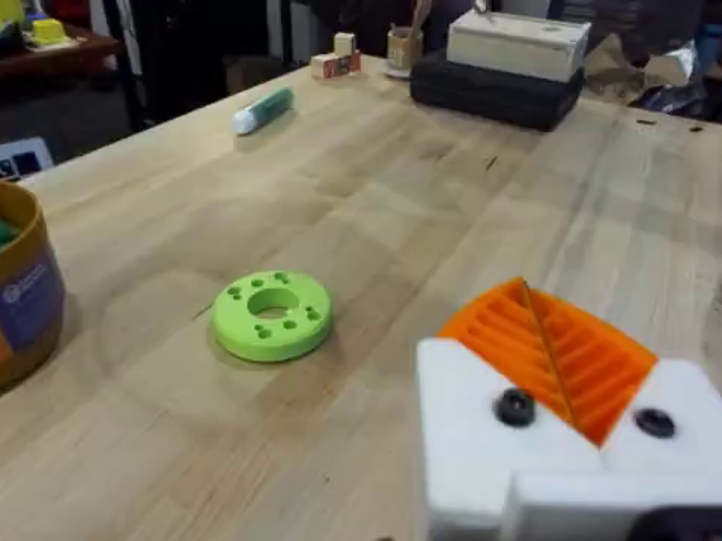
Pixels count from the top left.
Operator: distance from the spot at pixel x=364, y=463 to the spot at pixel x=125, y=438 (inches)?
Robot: 5.8 in
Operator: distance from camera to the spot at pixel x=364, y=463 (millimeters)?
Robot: 326 mm
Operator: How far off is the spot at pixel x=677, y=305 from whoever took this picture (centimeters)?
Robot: 45.3 cm
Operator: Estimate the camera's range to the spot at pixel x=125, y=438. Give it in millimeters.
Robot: 341 mm
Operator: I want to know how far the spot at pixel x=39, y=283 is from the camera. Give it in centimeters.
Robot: 36.4 cm
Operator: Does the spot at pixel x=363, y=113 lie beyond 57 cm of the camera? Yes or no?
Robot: yes
